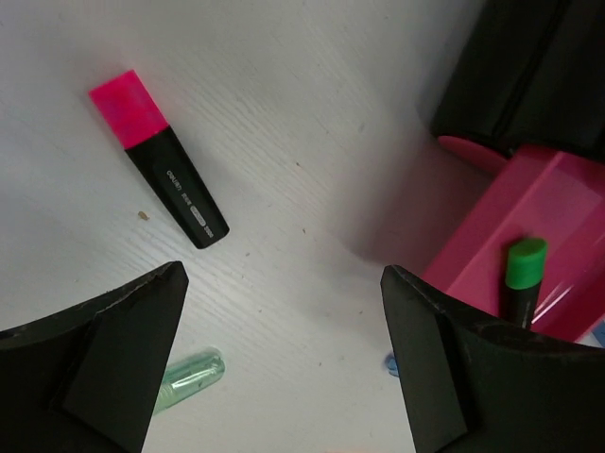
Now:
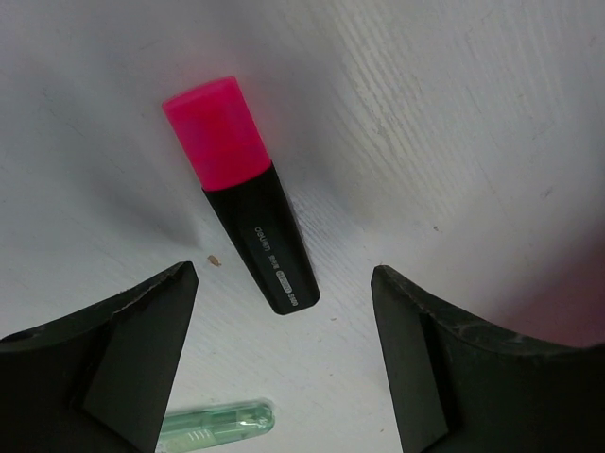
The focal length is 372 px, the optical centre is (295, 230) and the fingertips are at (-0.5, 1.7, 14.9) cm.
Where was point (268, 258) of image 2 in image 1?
[182, 196]
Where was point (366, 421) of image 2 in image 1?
[303, 356]
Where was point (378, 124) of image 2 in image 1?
[235, 94]
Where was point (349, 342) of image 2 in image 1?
[265, 273]
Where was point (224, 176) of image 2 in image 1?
[138, 134]
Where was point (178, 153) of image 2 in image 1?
[102, 130]
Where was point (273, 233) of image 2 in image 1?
[181, 174]
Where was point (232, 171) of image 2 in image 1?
[142, 129]
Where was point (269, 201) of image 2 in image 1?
[172, 149]
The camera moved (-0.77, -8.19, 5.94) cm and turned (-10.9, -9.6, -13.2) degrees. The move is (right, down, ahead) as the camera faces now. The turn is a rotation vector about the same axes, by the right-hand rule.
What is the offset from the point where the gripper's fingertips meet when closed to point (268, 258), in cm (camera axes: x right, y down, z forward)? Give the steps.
Same point in image 1: (182, 196)
Lens distortion: small
Without the rotation = (182, 196) rotated by (10.9, 9.6, 13.2) degrees = (263, 107)
Parallax in y = 107 − 258 = -151 px
Pixels from centre = 107 − 230 = -123 px
Depth = (focal length × move down − pixels from centre × move ahead) ÷ parallax = (372 × (-8.19) − (-123) × 5.94) ÷ (-151) = (-3046.68 − (-730.62)) ÷ (-151) = -2316.06 ÷ (-151) = 15.3 cm
Right of the camera = (x − centre x) × depth ÷ focal length = (268 − 295) × 15.3 ÷ 372 = -1.1 cm
Down from the camera = (y − centre y) × depth ÷ focal length = (258 − 230) × 15.3 ÷ 372 = 1.2 cm
From the fingertips = (right, down, depth) − fingertips = (-1.1, 1.2, 15.3) − (-0.5, 1.7, 14.9) = (-0.6, -0.5, 0.4) cm
Would closing now pinch that exact spot? maybe
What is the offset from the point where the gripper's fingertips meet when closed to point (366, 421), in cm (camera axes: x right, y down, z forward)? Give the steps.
Same point in image 1: (303, 356)
Lens distortion: small
Without the rotation = (303, 356) rotated by (10.9, 9.6, 13.2) degrees = (344, 288)
Parallax in y = 288 − 421 = -133 px
Pixels from centre = 288 − 230 = 58 px
Depth = (focal length × move down − pixels from centre × move ahead) ÷ parallax = (372 × (-8.19) − 58 × 5.94) ÷ (-133) = (-3046.68 − 344.52) ÷ (-133) = -3391.2 ÷ (-133) = 25.5 cm
Right of the camera ≈ 4.9 cm
Down from the camera ≈ 13.2 cm
From the fingertips = (right, down, depth) − fingertips = (4.9, 13.2, 25.5) − (-0.5, 1.7, 14.9) = (5.4, 11.5, 10.6) cm
Would closing now pinch that exact spot? no
